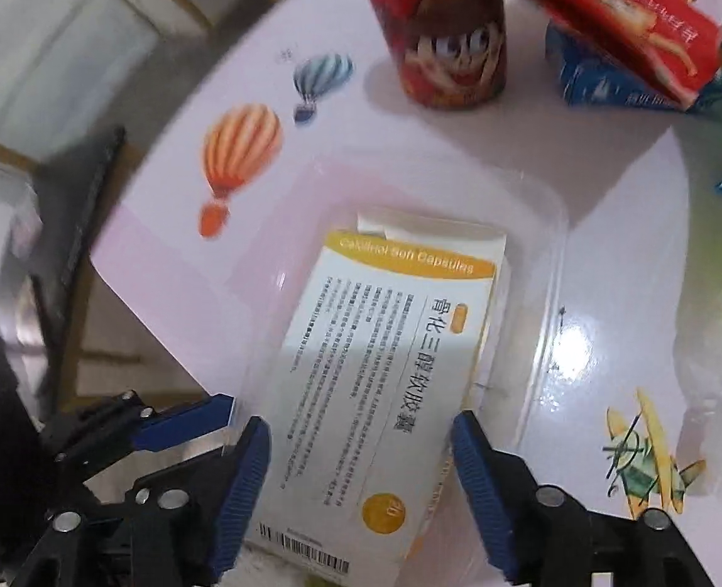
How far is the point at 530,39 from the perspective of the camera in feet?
0.651

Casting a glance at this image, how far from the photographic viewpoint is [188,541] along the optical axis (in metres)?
0.059

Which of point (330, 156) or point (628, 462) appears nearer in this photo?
point (628, 462)

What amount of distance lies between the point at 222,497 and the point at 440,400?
10.4 centimetres

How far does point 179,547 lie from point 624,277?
198 mm

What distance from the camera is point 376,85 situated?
22.1cm

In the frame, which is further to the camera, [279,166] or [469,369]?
[279,166]

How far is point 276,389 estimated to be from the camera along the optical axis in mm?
178

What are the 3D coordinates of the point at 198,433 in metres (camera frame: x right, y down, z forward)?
(-0.085, 0.071, 0.178)

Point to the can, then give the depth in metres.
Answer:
[440, 32], 0.141 metres

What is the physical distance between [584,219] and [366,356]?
127 mm

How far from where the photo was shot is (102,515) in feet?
0.204

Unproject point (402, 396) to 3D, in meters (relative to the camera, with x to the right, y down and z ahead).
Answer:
(0.018, 0.044, 0.159)

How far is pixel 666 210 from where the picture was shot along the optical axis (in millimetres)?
154

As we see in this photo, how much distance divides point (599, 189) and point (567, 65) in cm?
6.7

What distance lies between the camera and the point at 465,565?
0.480ft

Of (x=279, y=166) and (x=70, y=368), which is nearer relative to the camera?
(x=279, y=166)

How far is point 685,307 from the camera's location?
14.2 cm
